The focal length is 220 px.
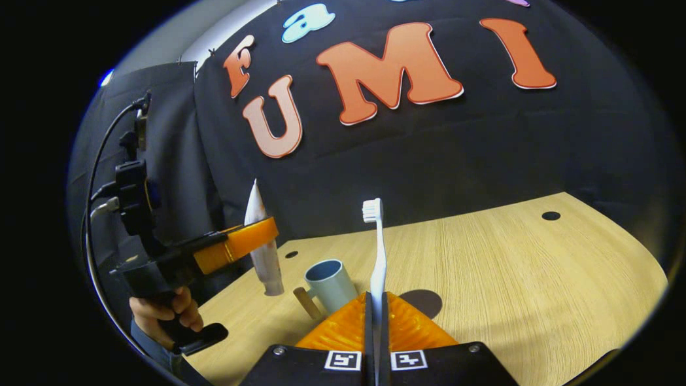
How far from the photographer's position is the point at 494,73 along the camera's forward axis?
351 millimetres

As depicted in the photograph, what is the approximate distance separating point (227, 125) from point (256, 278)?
2.595ft

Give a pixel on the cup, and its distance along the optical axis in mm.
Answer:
(331,284), 315 mm

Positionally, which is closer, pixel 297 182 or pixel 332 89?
pixel 332 89

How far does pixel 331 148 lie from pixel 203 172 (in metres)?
0.757

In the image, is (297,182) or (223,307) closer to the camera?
(223,307)

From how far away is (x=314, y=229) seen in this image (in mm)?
887

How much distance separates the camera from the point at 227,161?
946 millimetres

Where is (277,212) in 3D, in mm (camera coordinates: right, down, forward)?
(-309, 98, 946)

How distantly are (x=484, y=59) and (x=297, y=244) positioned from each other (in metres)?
0.974

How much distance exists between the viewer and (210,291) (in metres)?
0.875

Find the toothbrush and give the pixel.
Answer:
[378,258]

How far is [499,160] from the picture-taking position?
0.455m

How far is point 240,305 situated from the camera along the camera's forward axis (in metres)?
0.440

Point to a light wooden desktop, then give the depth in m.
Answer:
[509,271], 0.268 m

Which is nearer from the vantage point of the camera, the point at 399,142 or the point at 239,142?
the point at 399,142

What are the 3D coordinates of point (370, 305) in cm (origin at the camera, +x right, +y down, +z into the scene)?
(1.5, 8.2, 11.6)

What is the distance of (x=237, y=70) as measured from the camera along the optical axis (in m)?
0.744

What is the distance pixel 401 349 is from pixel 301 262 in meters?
0.629

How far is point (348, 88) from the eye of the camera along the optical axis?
56.6 cm
